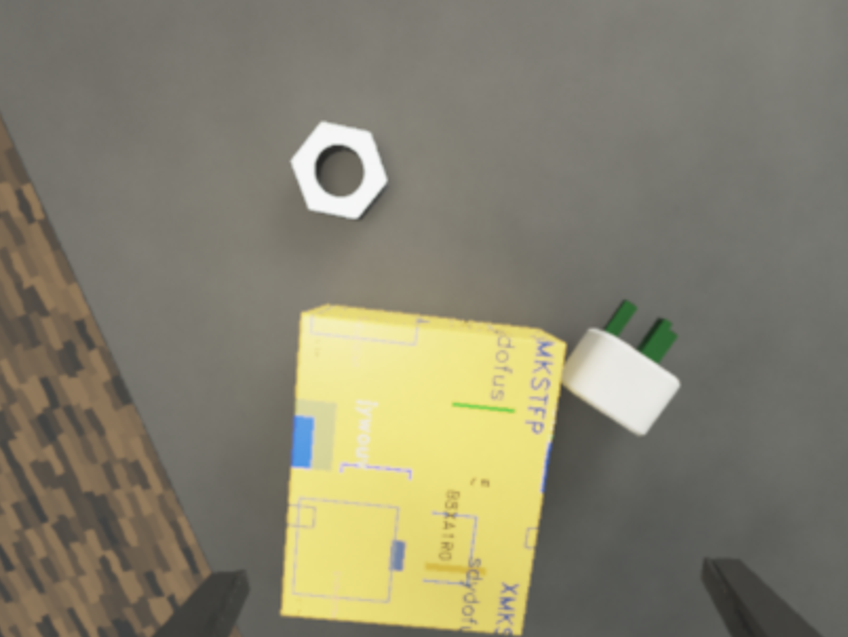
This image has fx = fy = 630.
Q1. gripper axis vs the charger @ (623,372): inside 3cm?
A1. No.

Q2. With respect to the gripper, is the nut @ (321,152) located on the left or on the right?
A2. left

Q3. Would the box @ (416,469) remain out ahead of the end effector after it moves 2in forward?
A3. Yes.

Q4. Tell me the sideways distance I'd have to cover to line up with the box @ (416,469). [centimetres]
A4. left 1.8

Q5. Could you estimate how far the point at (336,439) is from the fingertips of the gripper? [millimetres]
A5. 116

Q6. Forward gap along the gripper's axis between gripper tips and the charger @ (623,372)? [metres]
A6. 0.131

